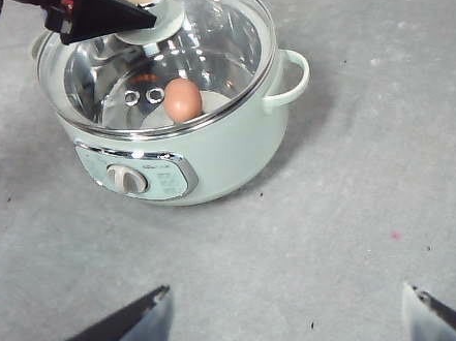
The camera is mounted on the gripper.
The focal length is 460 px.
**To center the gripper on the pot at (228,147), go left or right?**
Easy: left.

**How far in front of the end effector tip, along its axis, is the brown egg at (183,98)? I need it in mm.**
399 millimetres forward.

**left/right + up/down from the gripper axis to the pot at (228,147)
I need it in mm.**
The gripper should go 66 millimetres to the left and 37 millimetres down.

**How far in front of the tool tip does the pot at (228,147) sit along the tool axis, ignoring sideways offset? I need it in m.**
About 0.33 metres.

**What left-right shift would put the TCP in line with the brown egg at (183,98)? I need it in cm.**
Estimate: 12 centimetres to the left.

